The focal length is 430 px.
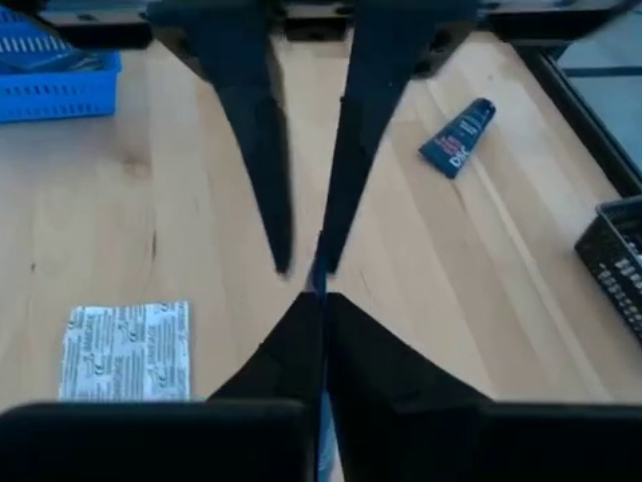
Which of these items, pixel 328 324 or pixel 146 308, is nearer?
pixel 328 324

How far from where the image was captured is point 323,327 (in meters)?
0.086

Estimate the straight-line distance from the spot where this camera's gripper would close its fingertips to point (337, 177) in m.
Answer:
0.038

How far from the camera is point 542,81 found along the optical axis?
57.0 centimetres

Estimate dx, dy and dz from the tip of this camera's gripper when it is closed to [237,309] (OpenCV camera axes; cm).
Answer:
(-6.4, 3.4, 21.4)

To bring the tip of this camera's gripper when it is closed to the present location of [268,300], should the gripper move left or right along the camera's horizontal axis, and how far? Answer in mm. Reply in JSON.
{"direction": "left", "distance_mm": 42}

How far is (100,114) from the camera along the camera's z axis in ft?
1.269

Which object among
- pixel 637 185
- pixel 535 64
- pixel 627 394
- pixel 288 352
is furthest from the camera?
pixel 535 64

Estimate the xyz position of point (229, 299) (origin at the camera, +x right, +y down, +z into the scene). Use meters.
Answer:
(-0.070, 0.044, 0.327)

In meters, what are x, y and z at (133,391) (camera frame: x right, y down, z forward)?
(-0.125, 0.100, 0.278)

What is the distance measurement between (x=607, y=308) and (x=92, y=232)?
444 millimetres

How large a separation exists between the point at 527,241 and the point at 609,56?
2.584 m

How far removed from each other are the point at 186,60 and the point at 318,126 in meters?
0.326

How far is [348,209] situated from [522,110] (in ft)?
1.613

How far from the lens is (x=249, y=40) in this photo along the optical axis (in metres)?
0.109

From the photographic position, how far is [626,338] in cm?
39.3

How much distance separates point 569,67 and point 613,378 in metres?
2.376

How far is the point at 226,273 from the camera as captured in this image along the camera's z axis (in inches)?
13.29

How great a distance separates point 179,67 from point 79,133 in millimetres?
132

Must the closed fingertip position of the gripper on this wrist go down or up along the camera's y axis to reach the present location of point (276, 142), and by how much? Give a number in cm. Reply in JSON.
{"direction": "up", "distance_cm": 4.5}

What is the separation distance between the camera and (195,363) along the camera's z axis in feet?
0.974

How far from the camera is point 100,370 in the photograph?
27.8cm

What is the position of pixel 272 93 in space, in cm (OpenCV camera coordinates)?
(-1.3, -4.0, 11.7)

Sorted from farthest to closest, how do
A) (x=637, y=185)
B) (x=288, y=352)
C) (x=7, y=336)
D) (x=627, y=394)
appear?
(x=637, y=185)
(x=627, y=394)
(x=7, y=336)
(x=288, y=352)

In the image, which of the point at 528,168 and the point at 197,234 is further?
the point at 528,168

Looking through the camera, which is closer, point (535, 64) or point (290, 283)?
point (290, 283)

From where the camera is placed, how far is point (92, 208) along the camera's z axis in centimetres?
33.9
